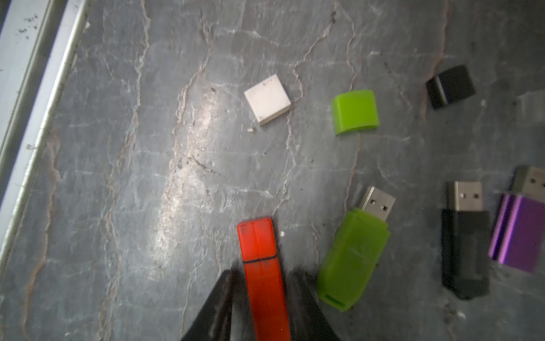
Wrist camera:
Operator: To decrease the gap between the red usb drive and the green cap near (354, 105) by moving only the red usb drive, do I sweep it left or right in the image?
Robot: Right
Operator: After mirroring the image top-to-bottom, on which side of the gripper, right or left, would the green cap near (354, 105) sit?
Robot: Right
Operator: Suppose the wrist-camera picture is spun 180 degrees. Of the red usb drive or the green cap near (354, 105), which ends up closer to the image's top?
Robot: The red usb drive
